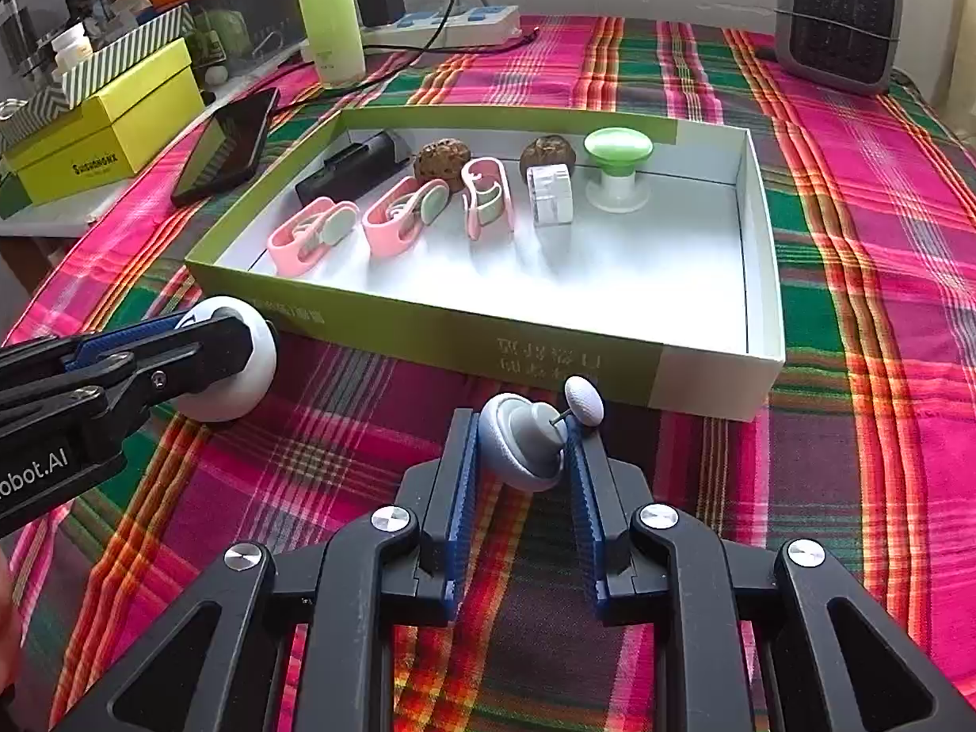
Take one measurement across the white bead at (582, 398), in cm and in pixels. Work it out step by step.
Real size ~ 1.3 cm
Edge pixels: (567, 379), (601, 422)
Size in pixels = sqrt((601 - 567)**2 + (422 - 379)**2) = 55 px
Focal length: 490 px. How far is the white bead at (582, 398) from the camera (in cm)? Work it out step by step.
Distance from the camera = focal length * real size / size in pixels = 490 * 1.3 / 55 = 11.6 cm
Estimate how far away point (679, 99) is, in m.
0.311
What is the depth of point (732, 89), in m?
0.337
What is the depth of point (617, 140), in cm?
22.0
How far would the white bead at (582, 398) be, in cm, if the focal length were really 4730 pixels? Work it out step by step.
Distance from the camera = focal length * real size / size in pixels = 4730 * 1.3 / 55 = 111.8 cm
